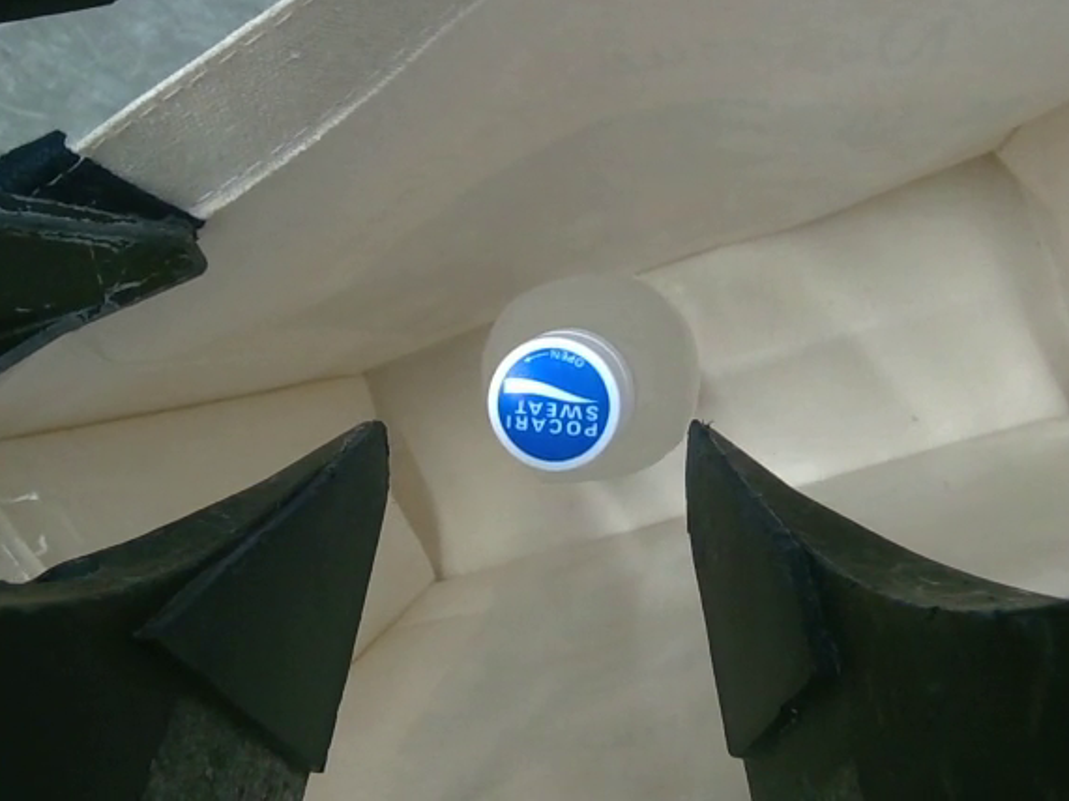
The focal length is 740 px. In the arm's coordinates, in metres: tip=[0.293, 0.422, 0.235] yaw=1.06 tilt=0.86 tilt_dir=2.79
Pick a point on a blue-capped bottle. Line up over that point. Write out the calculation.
Blue-capped bottle: at (588, 360)
Spot straight below the gripper: (541, 432)
Offset right in the image ≈ 0.010 m
Offset up in the image ≈ 0.015 m
Image right, in the arm's axes = (cos(yaw), sin(yaw)) = (cos(1.06), sin(1.06)) = (0.489, 0.872)
Image up, in the arm's axes = (-sin(yaw), cos(yaw)) = (-0.872, 0.489)
Move = offset right × image right + offset up × image up = 0.010 × (0.489, 0.872) + 0.015 × (-0.872, 0.489) = (-0.008, 0.016) m
Target = tip + move = (0.293, 0.422) + (-0.008, 0.016) = (0.285, 0.438) m
Length of the move = √((-0.008)² + 0.016²) = 0.018 m
Already lined up (within 0.02 m)? 0.018 < 0.02, so yes
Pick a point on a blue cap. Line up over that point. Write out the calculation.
Blue cap: at (555, 399)
Spot straight below the gripper: (541, 432)
Offset right in the image ≈ 0.003 m
Offset up in the image ≈ 0.007 m
Image right, in the arm's axes = (cos(yaw), sin(yaw)) = (cos(1.06), sin(1.06)) = (0.489, 0.872)
Image up, in the arm's axes = (-sin(yaw), cos(yaw)) = (-0.872, 0.489)
Move = offset right × image right + offset up × image up = 0.003 × (0.489, 0.872) + 0.007 × (-0.872, 0.489) = (-0.005, 0.006) m
Target = tip + move = (0.293, 0.422) + (-0.005, 0.006) = (0.288, 0.428) m
Length of the move = √((-0.005)² + 0.006²) = 0.008 m
Already lined up (within 0.02 m)? 0.008 < 0.02, so yes
